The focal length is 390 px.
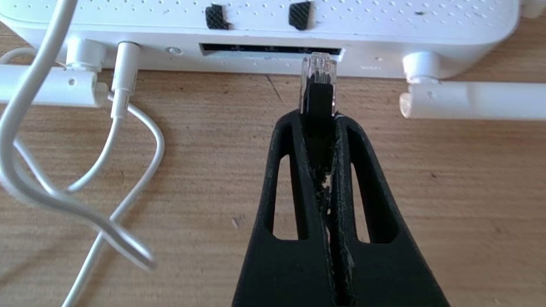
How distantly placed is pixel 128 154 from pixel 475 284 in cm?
15.7

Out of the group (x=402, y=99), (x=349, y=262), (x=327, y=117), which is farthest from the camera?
(x=402, y=99)

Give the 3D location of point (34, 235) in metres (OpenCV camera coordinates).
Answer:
(-0.101, 0.035, 0.167)

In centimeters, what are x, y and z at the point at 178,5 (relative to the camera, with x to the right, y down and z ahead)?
(-3.5, -5.5, 14.0)

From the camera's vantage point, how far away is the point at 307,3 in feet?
0.451

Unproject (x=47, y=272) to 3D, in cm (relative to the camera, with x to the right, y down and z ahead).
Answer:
(-9.4, 4.9, 16.3)

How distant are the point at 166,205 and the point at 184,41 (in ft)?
0.228

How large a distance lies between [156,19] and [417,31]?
0.095 meters

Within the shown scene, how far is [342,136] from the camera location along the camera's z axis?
11.4 cm

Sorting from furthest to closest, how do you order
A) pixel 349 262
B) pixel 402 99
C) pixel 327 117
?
pixel 402 99 → pixel 327 117 → pixel 349 262

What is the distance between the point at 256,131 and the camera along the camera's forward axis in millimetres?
173

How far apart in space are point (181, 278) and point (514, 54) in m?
0.184

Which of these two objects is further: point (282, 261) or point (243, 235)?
point (243, 235)

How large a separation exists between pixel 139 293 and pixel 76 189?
50 millimetres

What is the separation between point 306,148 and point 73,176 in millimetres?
111

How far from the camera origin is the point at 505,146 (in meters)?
0.169

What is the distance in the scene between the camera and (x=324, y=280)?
0.076 metres

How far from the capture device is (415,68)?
14.6 centimetres

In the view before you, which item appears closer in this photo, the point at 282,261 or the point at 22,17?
the point at 282,261

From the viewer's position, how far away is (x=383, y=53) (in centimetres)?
14.9

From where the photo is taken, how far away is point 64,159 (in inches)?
6.79

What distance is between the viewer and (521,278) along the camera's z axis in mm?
155

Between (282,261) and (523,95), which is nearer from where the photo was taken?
(282,261)
